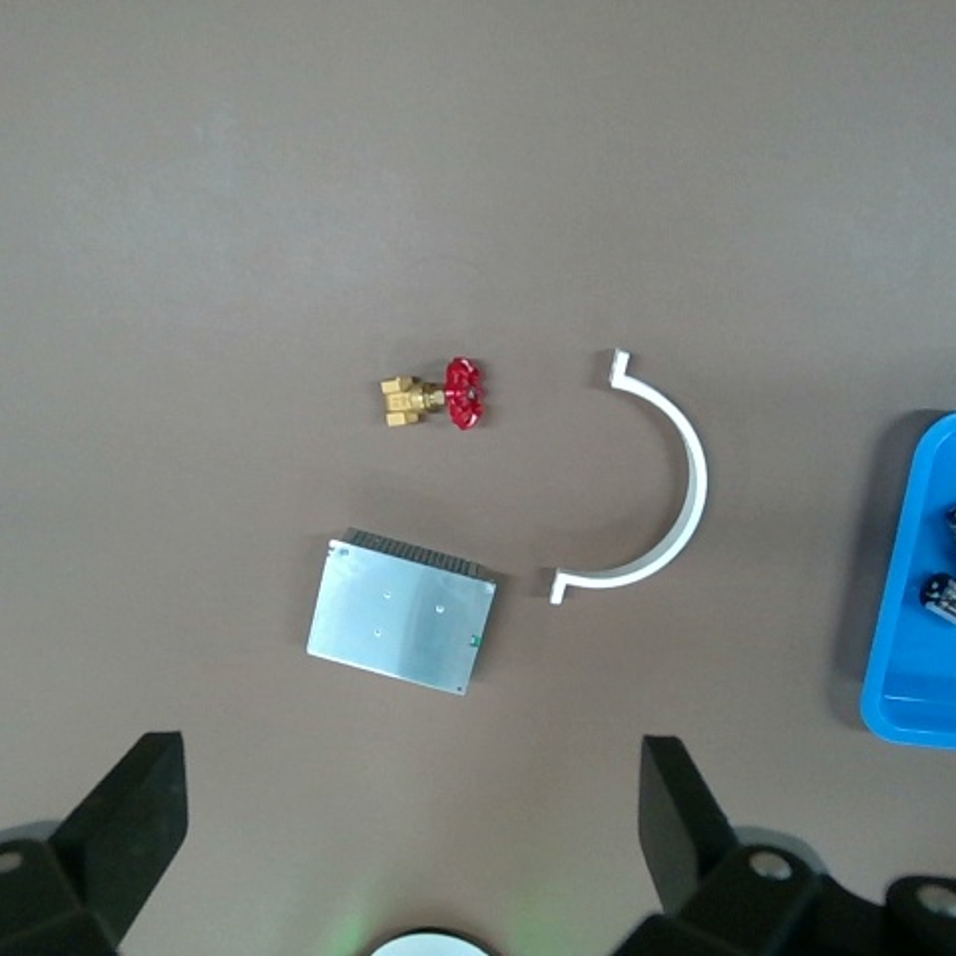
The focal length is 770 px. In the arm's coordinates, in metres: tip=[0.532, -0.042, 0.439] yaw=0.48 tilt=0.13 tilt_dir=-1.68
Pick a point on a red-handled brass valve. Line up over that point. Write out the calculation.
Red-handled brass valve: at (407, 397)
Spot straight below the gripper: (489, 453)
Error right in the picture ≈ -0.058 m
Error up in the picture ≈ 0.047 m
Picture right, in the arm's axes = (cos(yaw), sin(yaw)) = (cos(0.48), sin(0.48)) = (0.887, 0.462)
Picture up, in the arm's axes = (-sin(yaw), cos(yaw)) = (-0.462, 0.887)
Move = error right * picture right + error up * picture up = -0.058 * (0.887, 0.462) + 0.047 * (-0.462, 0.887) = (-0.073, 0.015) m
Goal = tip + move = (0.532, -0.042) + (-0.073, 0.015) = (0.459, -0.027) m
Length of the move = sqrt((-0.073)^2 + 0.015^2) = 0.075 m
Lined up before moving (within 0.02 m)? 0.075 >= 0.02, so no
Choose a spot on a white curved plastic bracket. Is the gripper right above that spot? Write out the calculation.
White curved plastic bracket: at (660, 556)
Spot straight below the gripper: (489, 453)
Error right in the picture ≈ 0.129 m
Error up in the picture ≈ -0.076 m
Picture right, in the arm's axes = (cos(yaw), sin(yaw)) = (cos(0.48), sin(0.48)) = (0.887, 0.462)
Picture up, in the arm's axes = (-sin(yaw), cos(yaw)) = (-0.462, 0.887)
Move = error right * picture right + error up * picture up = 0.129 * (0.887, 0.462) + (-0.076) * (-0.462, 0.887) = (0.150, -0.008) m
Goal = tip + move = (0.532, -0.042) + (0.150, -0.008) = (0.682, -0.050) m
Length of the move = sqrt(0.150^2 + (-0.008)^2) = 0.150 m
Lined up (within 0.02 m)? 0.150 >= 0.02, so no
